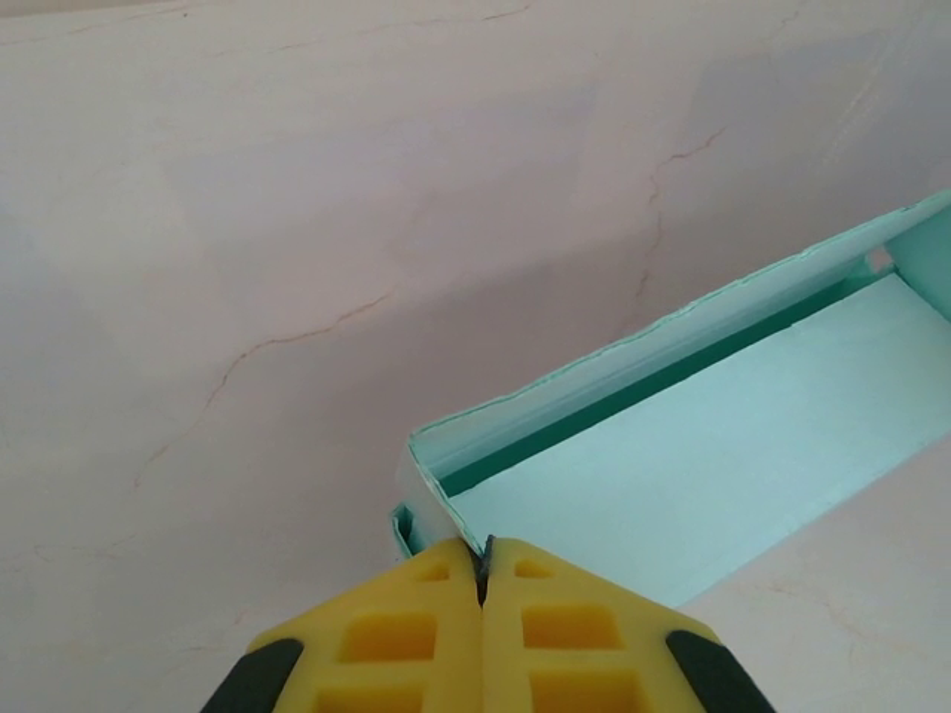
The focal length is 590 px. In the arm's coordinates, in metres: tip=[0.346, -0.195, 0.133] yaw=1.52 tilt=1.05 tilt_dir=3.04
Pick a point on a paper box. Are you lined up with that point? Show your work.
Paper box: at (661, 459)
Spot straight below the gripper: (455, 663)
Gap right in the picture ≈ 0.039 m
Gap up in the picture ≈ 0.027 m
Picture right, in the arm's axes = (cos(yaw), sin(yaw)) = (cos(1.52), sin(1.52)) = (0.051, 0.999)
Picture up, in the arm's axes = (-sin(yaw), cos(yaw)) = (-0.999, 0.051)
Move = gap right * picture right + gap up * picture up = 0.039 * (0.051, 0.999) + 0.027 * (-0.999, 0.051) = (-0.025, 0.040) m
Goal = tip + move = (0.346, -0.195) + (-0.025, 0.040) = (0.321, -0.155) m
Length of the move = sqrt((-0.025)^2 + 0.040^2) = 0.047 m
Lined up (within 0.02 m)? 0.047 >= 0.02, so no
